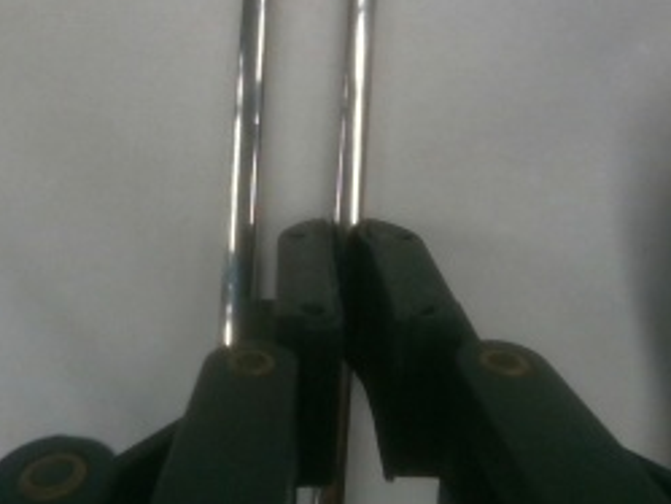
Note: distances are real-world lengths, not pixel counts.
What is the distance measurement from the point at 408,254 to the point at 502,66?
0.044 m

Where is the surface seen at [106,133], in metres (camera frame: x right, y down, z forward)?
(-0.042, -0.022, 0.104)

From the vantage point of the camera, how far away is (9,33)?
100mm

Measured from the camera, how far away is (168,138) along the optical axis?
0.105m

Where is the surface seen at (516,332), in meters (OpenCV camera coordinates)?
(0.034, 0.015, 0.113)

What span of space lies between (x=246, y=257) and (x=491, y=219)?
1.79 inches

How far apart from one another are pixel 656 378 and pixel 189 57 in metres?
0.105

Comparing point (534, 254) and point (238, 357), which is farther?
point (534, 254)

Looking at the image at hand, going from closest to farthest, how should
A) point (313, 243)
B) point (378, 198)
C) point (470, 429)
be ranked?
point (470, 429)
point (313, 243)
point (378, 198)

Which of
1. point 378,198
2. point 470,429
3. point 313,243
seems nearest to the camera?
point 470,429

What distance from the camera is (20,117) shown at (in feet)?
0.337

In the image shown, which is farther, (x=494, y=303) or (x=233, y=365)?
(x=494, y=303)

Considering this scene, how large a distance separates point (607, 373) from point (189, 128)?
0.297 ft

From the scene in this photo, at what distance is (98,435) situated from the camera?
11.4 centimetres

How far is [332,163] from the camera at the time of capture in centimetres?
10.6

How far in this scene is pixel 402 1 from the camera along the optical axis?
102 millimetres

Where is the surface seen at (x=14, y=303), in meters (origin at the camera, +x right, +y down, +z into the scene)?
(-0.062, 0.010, 0.109)

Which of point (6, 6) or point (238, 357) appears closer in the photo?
point (238, 357)

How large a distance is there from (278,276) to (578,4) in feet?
0.237

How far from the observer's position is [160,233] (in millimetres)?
108

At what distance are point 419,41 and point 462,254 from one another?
0.128 feet

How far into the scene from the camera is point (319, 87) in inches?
4.09

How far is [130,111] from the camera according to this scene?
10.3 cm
